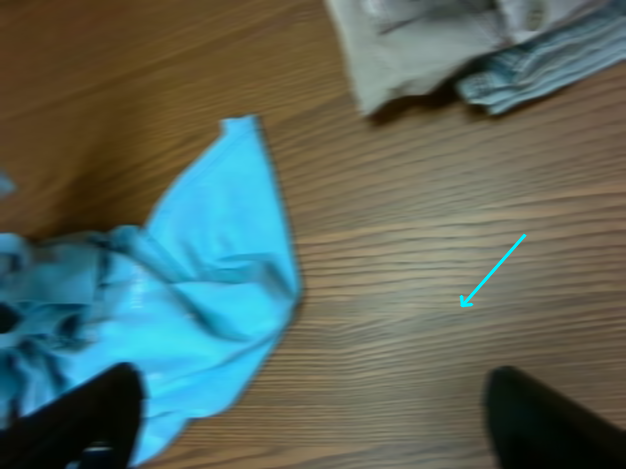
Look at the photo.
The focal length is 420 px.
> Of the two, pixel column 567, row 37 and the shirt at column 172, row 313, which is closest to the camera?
pixel column 567, row 37
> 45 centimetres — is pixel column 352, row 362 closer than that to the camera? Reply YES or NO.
YES
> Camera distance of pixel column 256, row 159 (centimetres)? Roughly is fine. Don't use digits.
thirty-seven centimetres
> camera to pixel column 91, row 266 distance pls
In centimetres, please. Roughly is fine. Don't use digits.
thirty-eight centimetres
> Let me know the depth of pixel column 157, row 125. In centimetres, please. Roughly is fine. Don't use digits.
forty-three centimetres
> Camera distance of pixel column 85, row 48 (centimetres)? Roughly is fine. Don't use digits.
forty-eight centimetres
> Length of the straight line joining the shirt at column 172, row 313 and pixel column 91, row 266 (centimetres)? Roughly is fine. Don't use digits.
ten centimetres
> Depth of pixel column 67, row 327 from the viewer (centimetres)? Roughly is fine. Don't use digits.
thirty-nine centimetres
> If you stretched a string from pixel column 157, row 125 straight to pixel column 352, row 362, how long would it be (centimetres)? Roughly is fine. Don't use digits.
thirty centimetres
